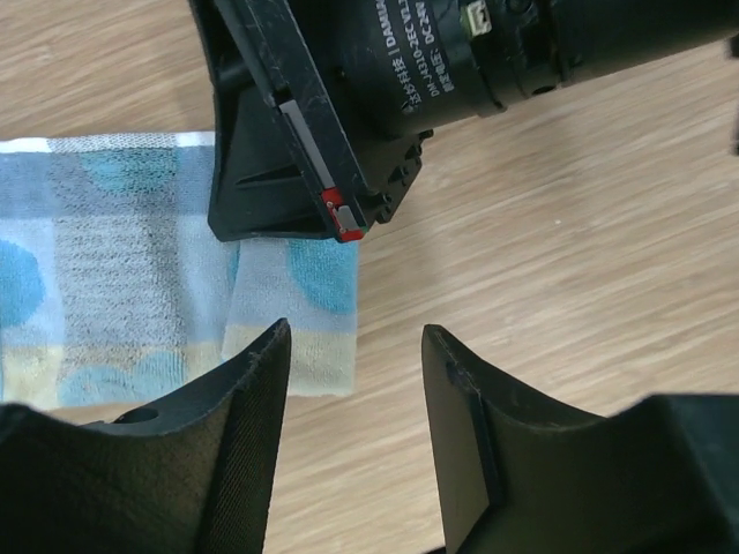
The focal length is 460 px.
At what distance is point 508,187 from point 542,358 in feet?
0.30

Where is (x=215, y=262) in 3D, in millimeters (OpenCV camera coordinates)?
(-74, -8, 215)

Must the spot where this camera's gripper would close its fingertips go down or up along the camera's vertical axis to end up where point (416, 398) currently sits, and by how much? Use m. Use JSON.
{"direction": "down", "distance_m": 0.045}

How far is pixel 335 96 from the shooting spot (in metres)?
0.12

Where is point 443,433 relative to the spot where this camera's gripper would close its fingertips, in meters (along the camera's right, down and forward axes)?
(0.022, 0.020, -0.037)

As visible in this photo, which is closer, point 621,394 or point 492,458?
point 492,458

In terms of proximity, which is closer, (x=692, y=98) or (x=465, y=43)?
(x=465, y=43)

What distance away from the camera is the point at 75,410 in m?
0.23

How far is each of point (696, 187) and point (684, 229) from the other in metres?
0.02

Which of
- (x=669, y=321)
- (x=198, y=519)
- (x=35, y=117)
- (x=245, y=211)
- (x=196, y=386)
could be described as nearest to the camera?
(x=198, y=519)

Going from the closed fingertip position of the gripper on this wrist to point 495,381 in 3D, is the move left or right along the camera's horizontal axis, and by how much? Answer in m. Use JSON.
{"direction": "right", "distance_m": 0.030}

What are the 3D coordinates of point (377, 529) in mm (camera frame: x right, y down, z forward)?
(4, 138, 248)

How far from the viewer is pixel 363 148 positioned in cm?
13.5

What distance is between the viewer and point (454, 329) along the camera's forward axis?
0.780 feet

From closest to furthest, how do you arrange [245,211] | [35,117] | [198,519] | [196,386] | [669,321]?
[198,519] → [196,386] → [245,211] → [35,117] → [669,321]

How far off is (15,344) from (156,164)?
0.11 meters

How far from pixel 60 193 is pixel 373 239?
147 mm

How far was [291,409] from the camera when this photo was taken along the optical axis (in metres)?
0.24

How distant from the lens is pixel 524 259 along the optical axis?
0.23 metres

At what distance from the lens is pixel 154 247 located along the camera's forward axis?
20.9 centimetres

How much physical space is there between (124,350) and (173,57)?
0.14m

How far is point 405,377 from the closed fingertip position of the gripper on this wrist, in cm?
9.9

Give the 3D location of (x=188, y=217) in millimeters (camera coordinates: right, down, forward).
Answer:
(-85, -29, 212)

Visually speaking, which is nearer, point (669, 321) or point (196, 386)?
point (196, 386)

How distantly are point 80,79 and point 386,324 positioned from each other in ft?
0.64

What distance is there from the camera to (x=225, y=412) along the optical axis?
79mm

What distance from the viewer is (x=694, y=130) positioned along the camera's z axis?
0.23 m
